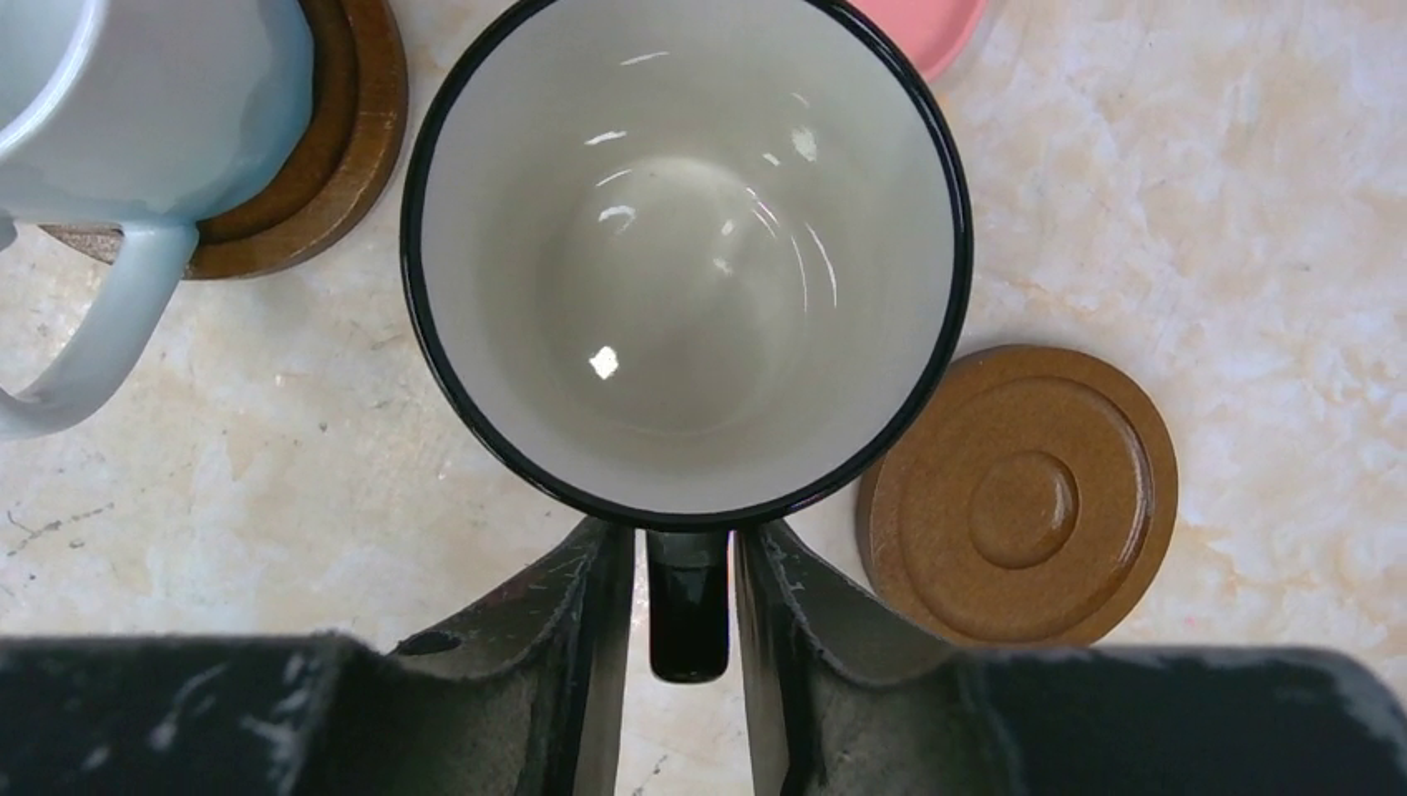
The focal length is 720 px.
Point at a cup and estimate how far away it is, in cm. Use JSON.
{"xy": [684, 251], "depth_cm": 13.9}
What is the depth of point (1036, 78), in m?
0.221
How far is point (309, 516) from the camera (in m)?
0.215
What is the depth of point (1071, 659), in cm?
3.4
